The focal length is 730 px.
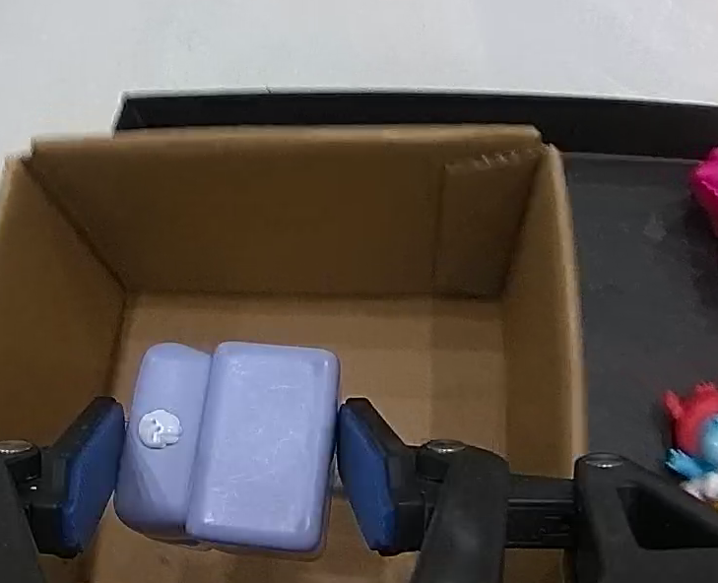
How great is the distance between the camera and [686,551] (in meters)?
0.070

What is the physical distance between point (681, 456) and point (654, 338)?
4.8 cm

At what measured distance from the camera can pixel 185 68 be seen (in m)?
0.344

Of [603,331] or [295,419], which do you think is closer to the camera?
[295,419]

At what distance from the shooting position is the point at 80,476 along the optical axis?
102 mm

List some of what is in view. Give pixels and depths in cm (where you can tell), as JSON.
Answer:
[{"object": "lilac block", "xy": [228, 443], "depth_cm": 12.8}, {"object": "box", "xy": [290, 336]}, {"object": "tray", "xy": [652, 178], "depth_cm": 28.8}]

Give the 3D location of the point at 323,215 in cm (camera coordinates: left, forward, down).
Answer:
(1.1, 22.1, -2.3)

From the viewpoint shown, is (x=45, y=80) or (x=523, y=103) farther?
(x=45, y=80)

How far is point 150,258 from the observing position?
24.8 cm

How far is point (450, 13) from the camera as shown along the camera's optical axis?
0.347 meters

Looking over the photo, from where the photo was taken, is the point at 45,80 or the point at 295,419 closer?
the point at 295,419

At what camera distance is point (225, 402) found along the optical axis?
13.1cm

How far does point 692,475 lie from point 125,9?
1.162 feet

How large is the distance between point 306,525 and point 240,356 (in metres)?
0.034

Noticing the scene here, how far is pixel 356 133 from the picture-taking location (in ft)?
0.624

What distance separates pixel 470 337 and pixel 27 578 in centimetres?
20.9

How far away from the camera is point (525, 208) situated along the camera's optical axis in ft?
0.687

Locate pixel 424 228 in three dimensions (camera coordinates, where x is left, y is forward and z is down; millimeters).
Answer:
(-20, 225, -19)
